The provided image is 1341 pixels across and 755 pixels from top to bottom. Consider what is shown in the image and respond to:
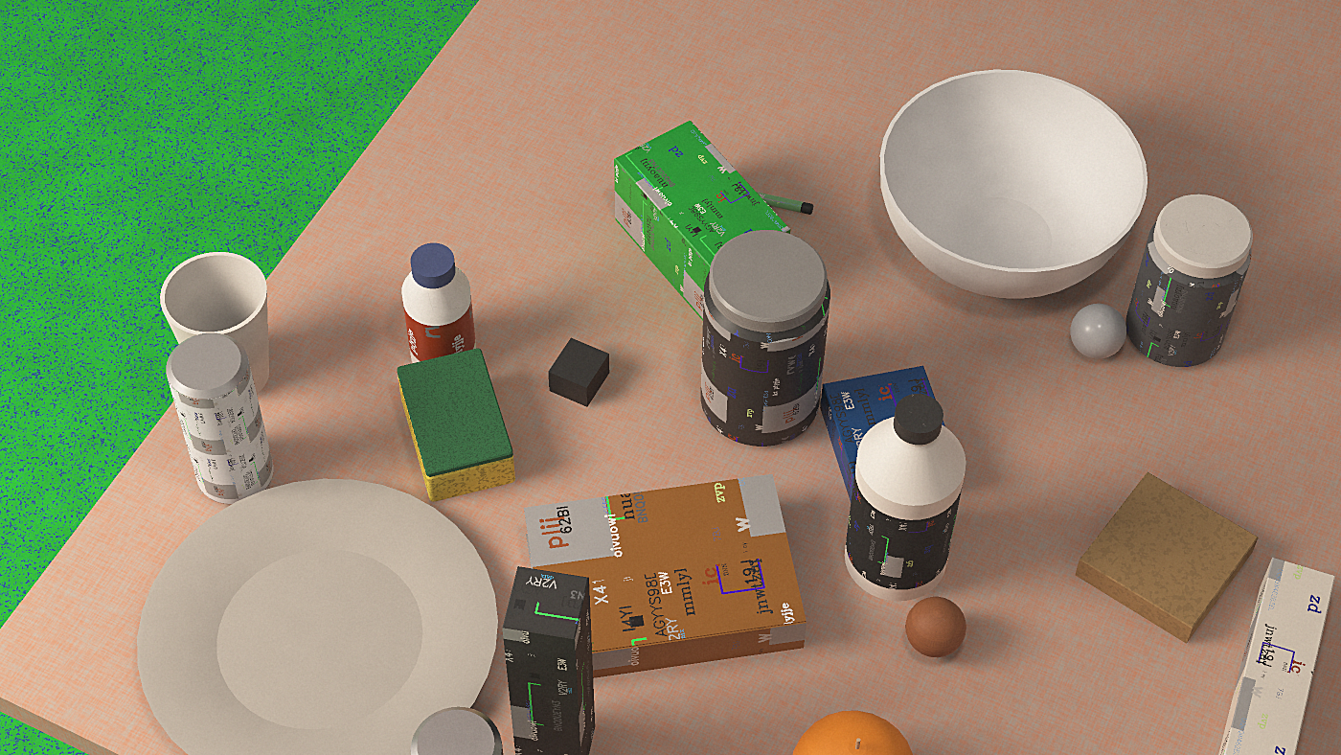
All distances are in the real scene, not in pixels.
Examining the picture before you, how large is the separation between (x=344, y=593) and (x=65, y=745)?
0.864m

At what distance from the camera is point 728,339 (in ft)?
5.042

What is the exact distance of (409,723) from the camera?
1489 mm

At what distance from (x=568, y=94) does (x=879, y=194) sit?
0.852 feet

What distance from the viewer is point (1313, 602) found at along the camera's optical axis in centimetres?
151.3

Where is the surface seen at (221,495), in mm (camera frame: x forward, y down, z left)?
(1586, 81, 307)

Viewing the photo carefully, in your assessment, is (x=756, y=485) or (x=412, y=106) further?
(x=412, y=106)

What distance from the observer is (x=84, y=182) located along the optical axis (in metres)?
2.724

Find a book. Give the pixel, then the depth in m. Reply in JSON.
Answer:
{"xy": [676, 572], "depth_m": 1.530}

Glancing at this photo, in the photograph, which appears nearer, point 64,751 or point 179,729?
point 179,729

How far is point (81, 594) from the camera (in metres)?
1.556

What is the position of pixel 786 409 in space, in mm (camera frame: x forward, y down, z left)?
(1592, 22, -80)

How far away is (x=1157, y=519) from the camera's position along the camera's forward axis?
61.88 inches

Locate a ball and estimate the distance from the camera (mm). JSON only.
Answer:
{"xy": [936, 627], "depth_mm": 1504}

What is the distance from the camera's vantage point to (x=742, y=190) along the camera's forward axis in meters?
1.674

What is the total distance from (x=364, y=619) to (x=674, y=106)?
1.664ft

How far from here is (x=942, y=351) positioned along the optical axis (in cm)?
168.0

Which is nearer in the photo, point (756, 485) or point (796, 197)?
point (756, 485)

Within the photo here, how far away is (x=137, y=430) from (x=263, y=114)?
0.469 metres
